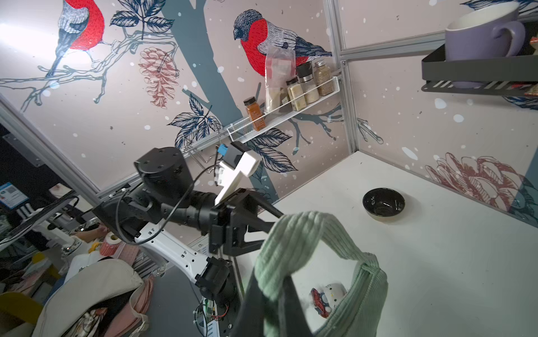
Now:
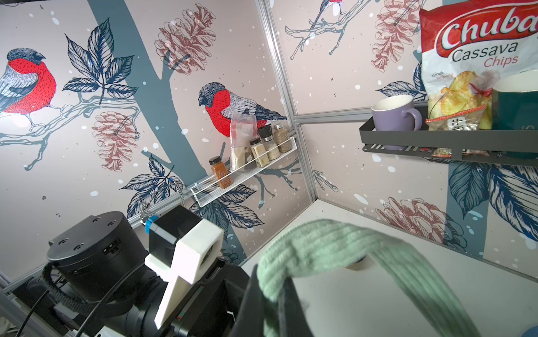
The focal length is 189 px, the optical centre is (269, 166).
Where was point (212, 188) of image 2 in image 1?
[247, 129]
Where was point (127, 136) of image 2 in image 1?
[168, 73]
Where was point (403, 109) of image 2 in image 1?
[497, 25]
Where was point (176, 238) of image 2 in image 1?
moved
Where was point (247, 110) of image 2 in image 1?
[286, 44]
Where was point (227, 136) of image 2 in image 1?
[262, 74]
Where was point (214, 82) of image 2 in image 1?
[250, 9]
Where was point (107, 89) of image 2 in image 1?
[146, 23]
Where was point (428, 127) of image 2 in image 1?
[533, 50]
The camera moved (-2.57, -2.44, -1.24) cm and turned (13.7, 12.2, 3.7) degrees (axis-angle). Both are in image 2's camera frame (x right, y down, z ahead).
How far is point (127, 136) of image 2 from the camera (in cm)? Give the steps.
In image 1: (168, 73)
Lens distortion: small, but non-square pixels can throw off triangulation
Estimated depth ≈ 59.1 cm
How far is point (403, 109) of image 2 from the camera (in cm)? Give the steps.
In image 1: (497, 25)
Lens distortion: small, but non-square pixels can throw off triangulation
Estimated depth ≈ 40.4 cm
